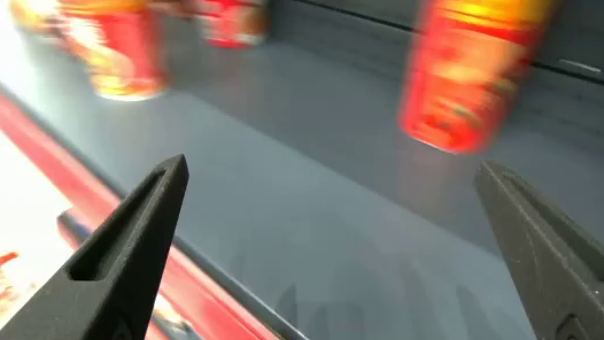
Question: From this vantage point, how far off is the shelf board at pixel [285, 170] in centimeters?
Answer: 29.9 cm

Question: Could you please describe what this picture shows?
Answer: A blurry, tilted view of a dark grey shelf holding several red and orange containers, with a red strip along its front edge and two dark gripper fingers in the foreground.

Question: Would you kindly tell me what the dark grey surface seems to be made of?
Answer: Painted metal, by the look of it.

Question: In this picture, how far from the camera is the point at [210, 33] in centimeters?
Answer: 45.7 cm

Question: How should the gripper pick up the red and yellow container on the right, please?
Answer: Close the fingers gently around its sides and lift it straight off the surface without squeezing too hard.

